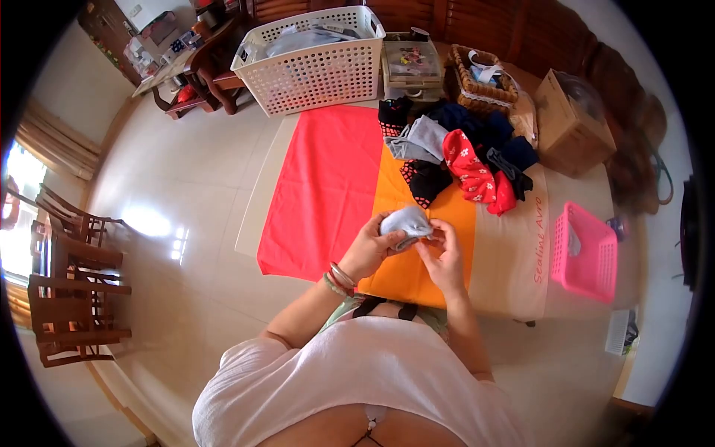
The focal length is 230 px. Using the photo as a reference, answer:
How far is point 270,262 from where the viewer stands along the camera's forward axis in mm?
468

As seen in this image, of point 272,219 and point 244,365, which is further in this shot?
point 272,219

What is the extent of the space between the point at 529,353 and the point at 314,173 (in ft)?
3.310

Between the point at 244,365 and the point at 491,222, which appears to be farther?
the point at 491,222

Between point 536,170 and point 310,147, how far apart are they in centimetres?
60.7

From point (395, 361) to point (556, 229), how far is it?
0.516 meters

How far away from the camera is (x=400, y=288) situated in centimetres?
42.9

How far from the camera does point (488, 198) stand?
42.7 centimetres

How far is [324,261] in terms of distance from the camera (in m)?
0.455

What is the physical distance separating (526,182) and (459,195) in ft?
0.544

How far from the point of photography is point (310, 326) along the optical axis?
0.360 meters

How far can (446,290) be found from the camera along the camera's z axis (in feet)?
1.144

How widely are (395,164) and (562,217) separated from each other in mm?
448

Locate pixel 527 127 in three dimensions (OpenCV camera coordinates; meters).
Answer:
(0.460, -0.269, 0.406)

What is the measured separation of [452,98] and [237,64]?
540mm

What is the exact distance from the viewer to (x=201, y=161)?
1209 millimetres

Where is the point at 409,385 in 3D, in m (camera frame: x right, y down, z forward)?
(0.065, 0.168, 0.203)

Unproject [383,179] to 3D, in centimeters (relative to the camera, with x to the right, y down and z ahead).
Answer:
(7.5, -11.3, 48.6)

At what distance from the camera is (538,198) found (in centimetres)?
43.8

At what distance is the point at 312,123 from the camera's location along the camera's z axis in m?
0.531

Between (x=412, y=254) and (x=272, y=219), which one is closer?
(x=412, y=254)
